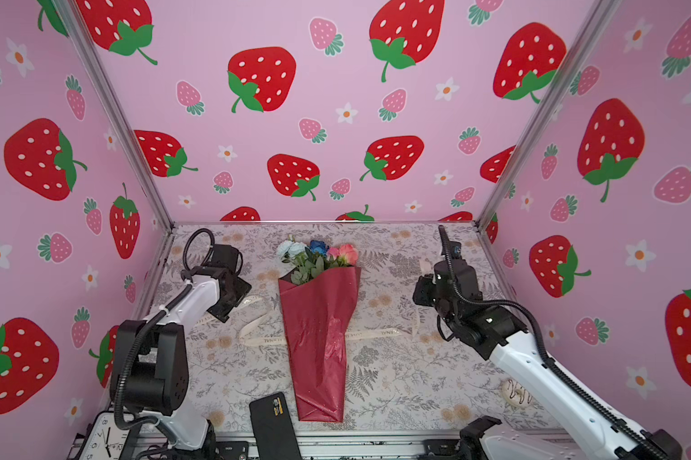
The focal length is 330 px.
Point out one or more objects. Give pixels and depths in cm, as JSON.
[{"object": "large pink fake rose stem", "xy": [348, 254], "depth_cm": 109.4}, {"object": "white fake flower stem", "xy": [290, 248], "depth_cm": 108.9}, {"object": "dark red wrapping paper", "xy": [319, 311], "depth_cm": 92.8}, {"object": "blue fake rose stem", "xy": [319, 247], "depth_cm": 108.0}]
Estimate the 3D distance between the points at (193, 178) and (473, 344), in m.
0.97
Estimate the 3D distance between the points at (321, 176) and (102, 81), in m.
0.67
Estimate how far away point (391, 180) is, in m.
1.14
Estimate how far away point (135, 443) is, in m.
0.78
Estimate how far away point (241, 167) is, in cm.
110.2
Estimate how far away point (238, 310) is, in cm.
100.7
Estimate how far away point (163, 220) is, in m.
1.23
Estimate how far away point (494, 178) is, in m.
1.14
